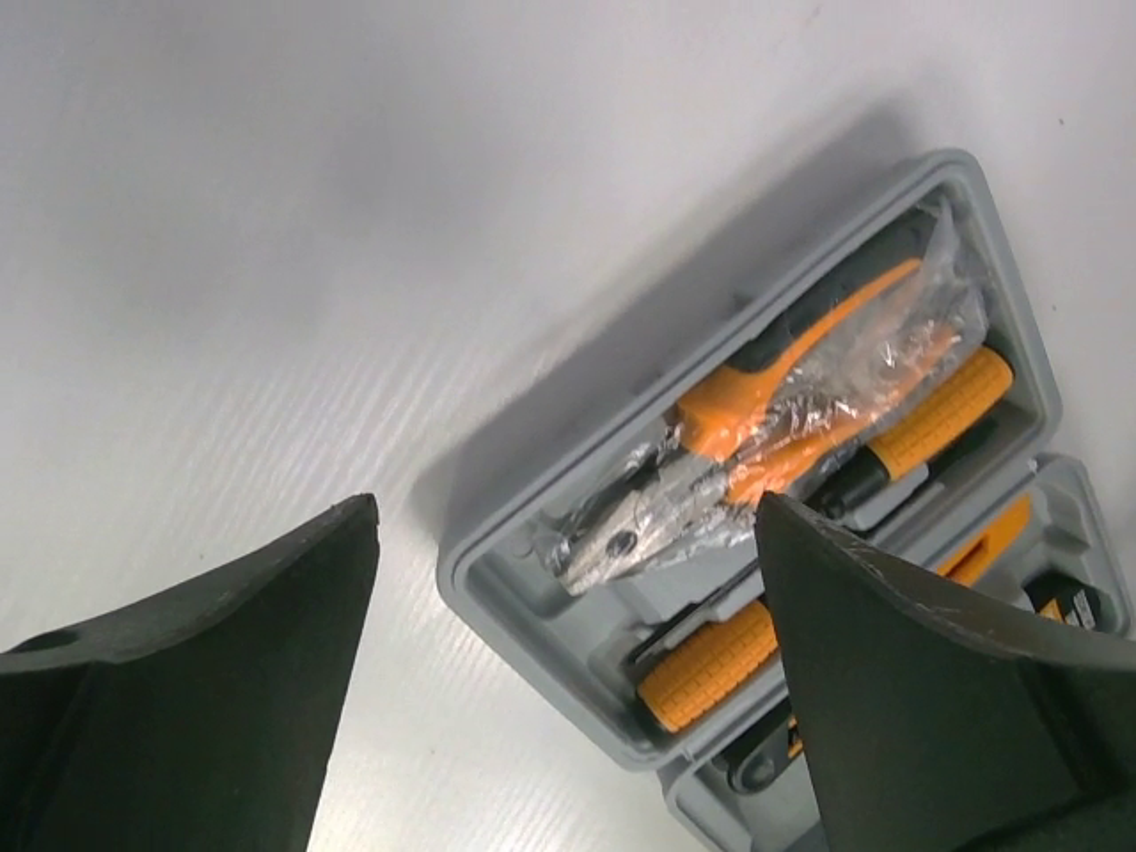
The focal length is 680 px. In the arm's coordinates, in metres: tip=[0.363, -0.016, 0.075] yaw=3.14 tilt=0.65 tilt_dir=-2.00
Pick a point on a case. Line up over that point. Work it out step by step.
Case: pixel (533, 586)
Going straight down, the gripper lands at: (498, 431)
Offset right in the image ≈ 0.008 m
Offset up in the image ≈ -0.052 m
Image right, in the arm's axes = (cos(yaw), sin(yaw)) = (cos(3.14), sin(3.14)) = (-1.000, 0.002)
Image up, in the arm's axes = (-sin(yaw), cos(yaw)) = (-0.002, -1.000)
Move = offset right × image right + offset up × image up = 0.008 × (-1.000, 0.002) + (-0.052) × (-0.002, -1.000) = (-0.008, 0.052) m
Goal = tip + move = (0.363, -0.016) + (-0.008, 0.052) = (0.355, 0.036) m
Distance to move = √((-0.008)² + 0.052²) = 0.053 m
Lined up to begin with (within 0.02 m)? 0.053 ≥ 0.02, so no
